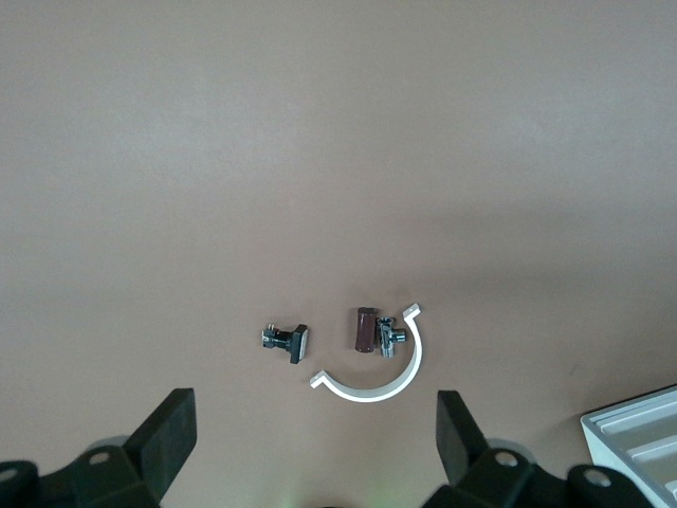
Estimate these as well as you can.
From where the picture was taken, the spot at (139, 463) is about 4.5 inches away.
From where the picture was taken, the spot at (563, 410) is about 25.3 inches away.
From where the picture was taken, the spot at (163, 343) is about 24.3 inches away.
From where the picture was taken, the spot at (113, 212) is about 22.7 inches away.
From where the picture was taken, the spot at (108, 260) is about 23.2 inches away.
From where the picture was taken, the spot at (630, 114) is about 21.6 inches away.
